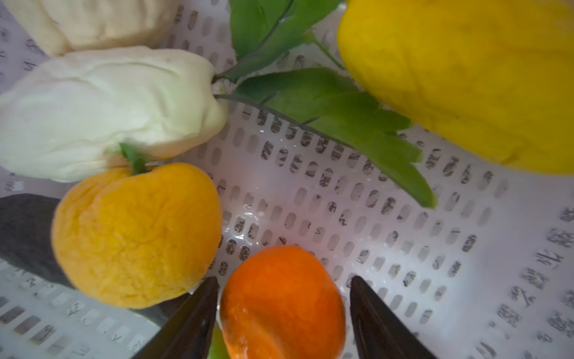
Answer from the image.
Operator: Which side of the frame should the arm head for if it wants to avoid the white basket seen at (469, 268): right or left?
A. left
B. right
Robot: A.
Operator: From the camera's view, which of the two is not the rightmost: the yellow toy fruit seen at (136, 228) or the orange fruit seen at (282, 313)?
A. the yellow toy fruit
B. the orange fruit
Robot: A.
Operator: Which side, right or left, should the arm veer to avoid clipping the yellow toy fruit seen at (136, 228)?
A. right
B. left
Robot: A.
